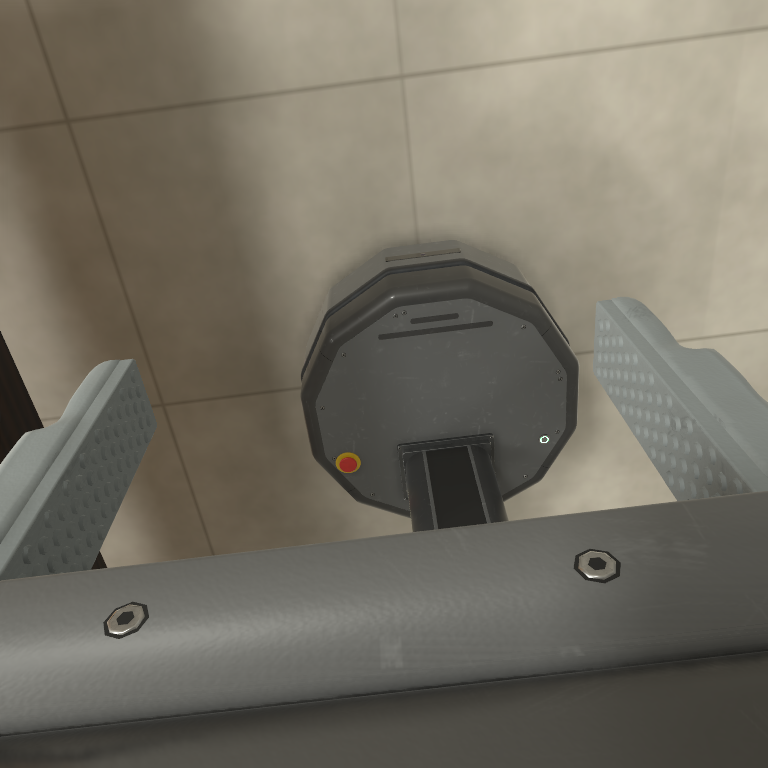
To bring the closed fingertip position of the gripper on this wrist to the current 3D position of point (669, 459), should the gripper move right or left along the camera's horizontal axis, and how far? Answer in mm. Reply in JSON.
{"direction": "right", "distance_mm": 57}

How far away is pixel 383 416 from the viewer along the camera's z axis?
1.209 m

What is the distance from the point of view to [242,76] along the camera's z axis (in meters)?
1.155

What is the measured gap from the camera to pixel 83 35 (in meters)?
1.113

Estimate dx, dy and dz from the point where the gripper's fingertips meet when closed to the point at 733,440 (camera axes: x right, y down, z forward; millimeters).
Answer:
(60, 14, -58)

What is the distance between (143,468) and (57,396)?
0.827 feet

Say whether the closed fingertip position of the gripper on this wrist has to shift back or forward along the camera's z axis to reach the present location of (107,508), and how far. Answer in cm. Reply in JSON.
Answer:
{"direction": "back", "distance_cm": 2.9}

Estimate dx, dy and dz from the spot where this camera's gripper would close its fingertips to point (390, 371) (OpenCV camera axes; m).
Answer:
(0.015, -0.017, 1.000)

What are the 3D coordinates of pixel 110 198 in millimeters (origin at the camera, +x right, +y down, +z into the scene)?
(-516, -350, 1248)

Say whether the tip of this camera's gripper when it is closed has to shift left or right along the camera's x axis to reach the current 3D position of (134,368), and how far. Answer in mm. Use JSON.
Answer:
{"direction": "left", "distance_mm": 56}

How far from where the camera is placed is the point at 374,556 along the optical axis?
2.94 inches

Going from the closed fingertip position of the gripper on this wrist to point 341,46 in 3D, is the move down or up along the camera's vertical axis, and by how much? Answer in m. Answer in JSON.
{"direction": "up", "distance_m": 0.576}

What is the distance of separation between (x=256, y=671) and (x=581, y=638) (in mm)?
31

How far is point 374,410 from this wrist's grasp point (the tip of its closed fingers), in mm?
1040

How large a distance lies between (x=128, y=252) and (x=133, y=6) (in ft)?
1.409

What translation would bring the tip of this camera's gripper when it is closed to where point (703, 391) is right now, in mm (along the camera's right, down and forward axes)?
(61, 6, -46)

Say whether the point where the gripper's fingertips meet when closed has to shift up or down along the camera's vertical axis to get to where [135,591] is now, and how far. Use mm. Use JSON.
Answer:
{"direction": "down", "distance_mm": 28}

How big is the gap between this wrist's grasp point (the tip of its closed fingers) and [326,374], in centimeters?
100.3

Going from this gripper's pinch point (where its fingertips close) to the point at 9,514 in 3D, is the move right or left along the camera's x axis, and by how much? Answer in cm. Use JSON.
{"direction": "left", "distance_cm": 5.8}

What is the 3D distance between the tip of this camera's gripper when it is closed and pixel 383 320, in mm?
956
